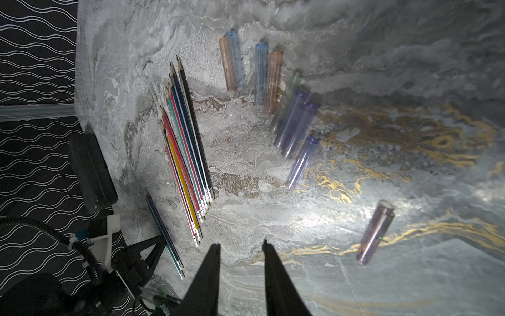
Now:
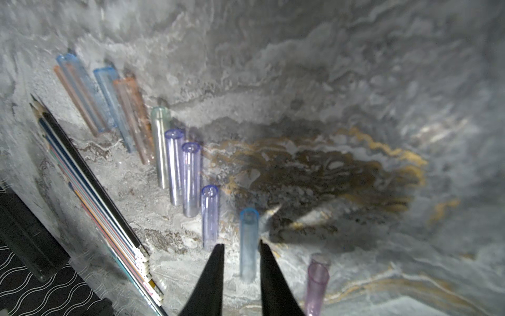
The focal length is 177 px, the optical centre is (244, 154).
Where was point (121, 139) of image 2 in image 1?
[242, 97]
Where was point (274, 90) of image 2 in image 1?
[394, 74]
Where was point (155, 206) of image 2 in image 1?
[246, 153]
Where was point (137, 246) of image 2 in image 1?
[209, 187]
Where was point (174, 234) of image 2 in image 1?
[253, 178]
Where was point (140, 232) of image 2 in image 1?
[217, 176]
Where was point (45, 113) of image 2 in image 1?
[181, 70]
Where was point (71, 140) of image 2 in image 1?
[191, 93]
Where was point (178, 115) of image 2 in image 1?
[307, 83]
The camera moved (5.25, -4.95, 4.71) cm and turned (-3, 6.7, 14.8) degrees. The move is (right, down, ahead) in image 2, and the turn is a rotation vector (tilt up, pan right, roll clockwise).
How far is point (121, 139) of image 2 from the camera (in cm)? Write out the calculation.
Match in image 1: (242, 97)
Lens distortion: small
With the camera's turn undone = (242, 97) rotated by (3, -6.7, -14.8) degrees = (205, 91)
Shift in x = 205 - 121 = 84 px
Pixels from centre = 205 - 244 = -39 px
Depth = (focal length · move right - pixels from centre · move ahead) / shift = (177 · 5.25 - (-39) · 4.71) / 84 = (929.25 - (-183.69)) / 84 = 1112.94 / 84 = 13.2 cm
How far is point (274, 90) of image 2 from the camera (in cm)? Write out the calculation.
Match in image 1: (394, 74)
Lens distortion: small, but non-square pixels can throw off triangulation
Estimated depth ≈ 6.7 cm
